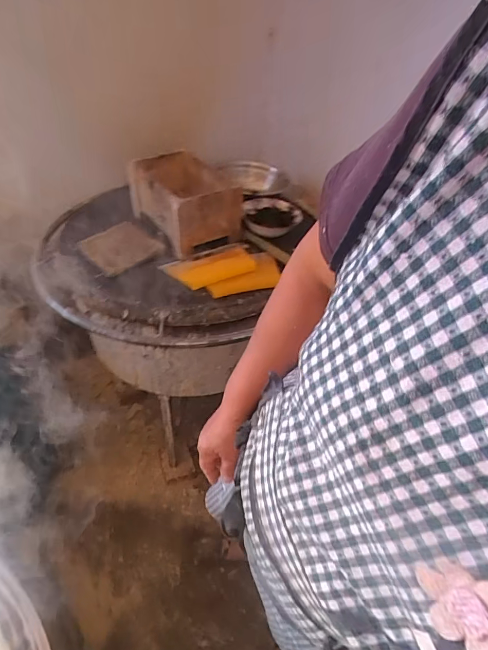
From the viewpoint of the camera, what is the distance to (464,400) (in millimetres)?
172

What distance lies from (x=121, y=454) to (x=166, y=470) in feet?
0.603

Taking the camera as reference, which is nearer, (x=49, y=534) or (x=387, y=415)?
(x=387, y=415)

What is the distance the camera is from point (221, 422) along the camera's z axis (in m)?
0.478

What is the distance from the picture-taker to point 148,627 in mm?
938

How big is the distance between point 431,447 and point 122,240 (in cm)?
86.6

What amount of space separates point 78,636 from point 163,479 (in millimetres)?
489

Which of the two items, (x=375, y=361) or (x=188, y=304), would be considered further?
(x=188, y=304)

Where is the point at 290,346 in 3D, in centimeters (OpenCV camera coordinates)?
(4.5, 2.5, 41.6)

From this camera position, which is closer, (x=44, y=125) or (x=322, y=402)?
(x=322, y=402)

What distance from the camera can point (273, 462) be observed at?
305mm

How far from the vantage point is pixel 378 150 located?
25.9cm

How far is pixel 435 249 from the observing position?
192mm

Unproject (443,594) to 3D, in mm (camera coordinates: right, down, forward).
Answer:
(89, 123, 175)

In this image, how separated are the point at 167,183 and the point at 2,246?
815 millimetres

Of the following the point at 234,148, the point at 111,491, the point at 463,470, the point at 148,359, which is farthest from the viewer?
the point at 234,148

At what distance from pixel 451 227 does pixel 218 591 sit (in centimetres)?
117.6

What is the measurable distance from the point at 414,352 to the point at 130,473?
1.280 m

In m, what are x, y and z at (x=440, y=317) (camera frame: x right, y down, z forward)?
(0.085, -0.002, 0.183)

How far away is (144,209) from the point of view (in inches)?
39.85

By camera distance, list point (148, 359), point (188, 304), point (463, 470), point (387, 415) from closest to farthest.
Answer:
point (463, 470)
point (387, 415)
point (188, 304)
point (148, 359)

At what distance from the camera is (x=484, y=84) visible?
17.6 centimetres

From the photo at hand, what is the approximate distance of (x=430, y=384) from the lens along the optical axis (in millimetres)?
182
